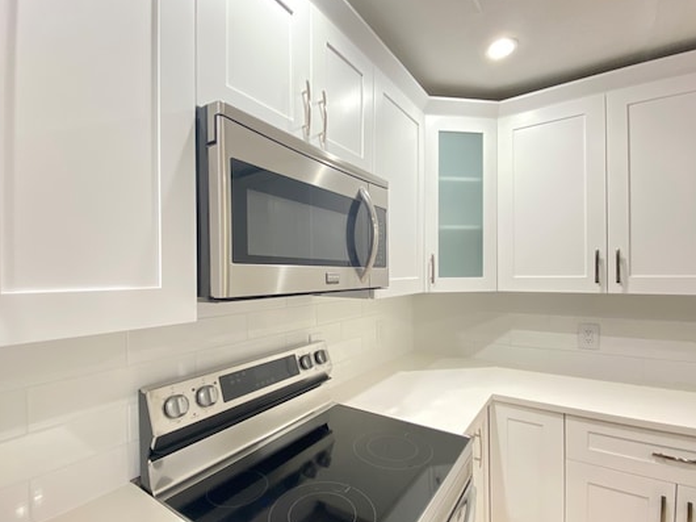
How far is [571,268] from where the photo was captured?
172 cm

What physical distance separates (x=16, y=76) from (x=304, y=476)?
977 mm

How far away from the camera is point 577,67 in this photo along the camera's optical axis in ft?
5.74

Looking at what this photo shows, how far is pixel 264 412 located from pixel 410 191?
1107 millimetres

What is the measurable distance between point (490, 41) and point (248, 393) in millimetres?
1634

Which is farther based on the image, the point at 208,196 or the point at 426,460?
the point at 426,460

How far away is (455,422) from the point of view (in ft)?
4.12

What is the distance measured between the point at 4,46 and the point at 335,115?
0.79m

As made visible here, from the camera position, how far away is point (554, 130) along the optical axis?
5.83ft

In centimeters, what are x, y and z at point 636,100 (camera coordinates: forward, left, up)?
(162, -123, 68)

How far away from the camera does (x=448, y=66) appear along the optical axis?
173 cm

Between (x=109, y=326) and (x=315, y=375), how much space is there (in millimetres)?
888

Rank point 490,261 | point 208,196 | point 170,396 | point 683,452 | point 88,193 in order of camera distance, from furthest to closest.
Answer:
point 490,261 → point 683,452 → point 170,396 → point 208,196 → point 88,193

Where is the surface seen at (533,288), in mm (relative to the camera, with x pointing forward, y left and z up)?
(1789, -905, -141)

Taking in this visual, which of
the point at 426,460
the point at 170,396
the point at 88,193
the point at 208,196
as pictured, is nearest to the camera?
the point at 88,193

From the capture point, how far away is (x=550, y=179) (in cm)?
178

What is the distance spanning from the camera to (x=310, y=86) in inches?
38.3

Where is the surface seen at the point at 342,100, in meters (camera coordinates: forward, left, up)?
(1.13, 0.02, 0.50)

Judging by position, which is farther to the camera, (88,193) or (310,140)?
(310,140)

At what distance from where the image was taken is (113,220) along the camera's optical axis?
0.54 meters

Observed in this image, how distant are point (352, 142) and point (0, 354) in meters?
1.03

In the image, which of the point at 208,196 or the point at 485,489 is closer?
the point at 208,196

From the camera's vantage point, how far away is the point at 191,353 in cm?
95
